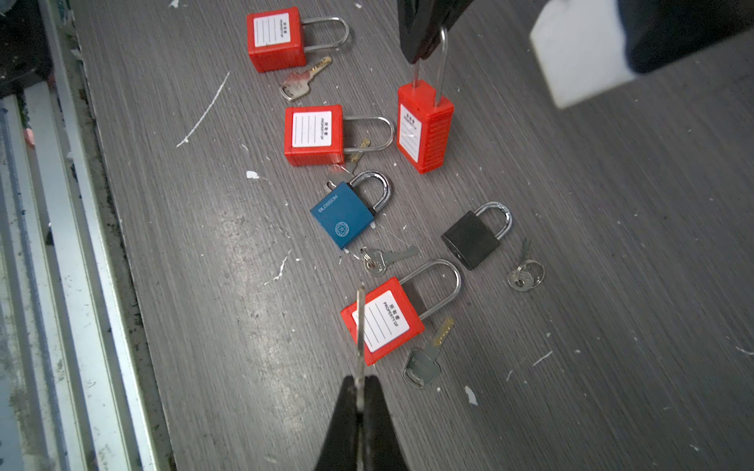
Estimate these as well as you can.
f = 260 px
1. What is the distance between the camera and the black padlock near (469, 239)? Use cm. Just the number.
19.2
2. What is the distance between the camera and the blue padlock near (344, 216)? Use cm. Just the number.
19.6
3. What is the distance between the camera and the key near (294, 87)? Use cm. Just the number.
23.2
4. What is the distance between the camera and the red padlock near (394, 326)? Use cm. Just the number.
17.6
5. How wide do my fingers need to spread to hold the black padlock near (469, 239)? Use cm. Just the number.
3.1
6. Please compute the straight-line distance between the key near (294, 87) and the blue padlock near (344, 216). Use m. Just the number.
0.124
